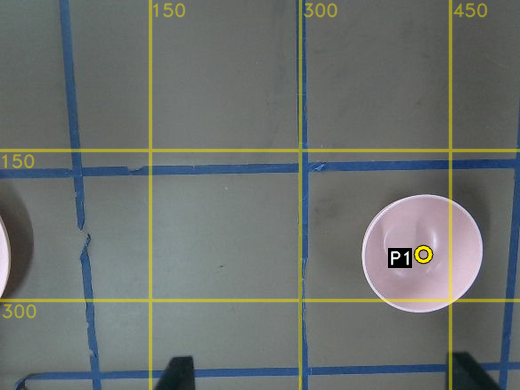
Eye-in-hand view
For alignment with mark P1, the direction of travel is right.
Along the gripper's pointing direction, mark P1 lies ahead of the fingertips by 30 centimetres.
